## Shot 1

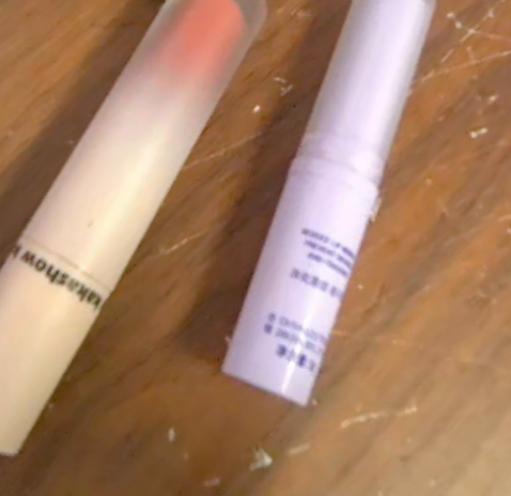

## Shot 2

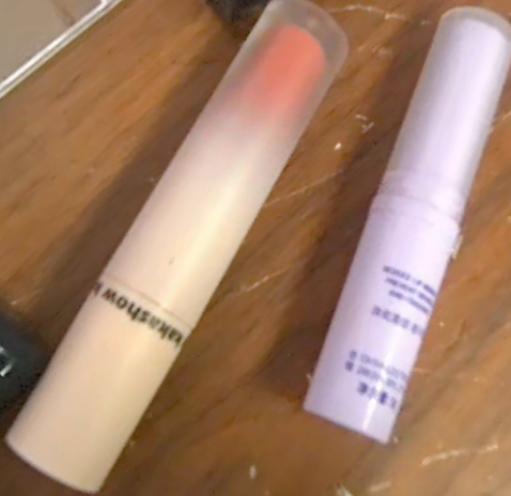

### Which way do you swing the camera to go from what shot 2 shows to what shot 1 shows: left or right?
right

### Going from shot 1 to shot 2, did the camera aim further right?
no

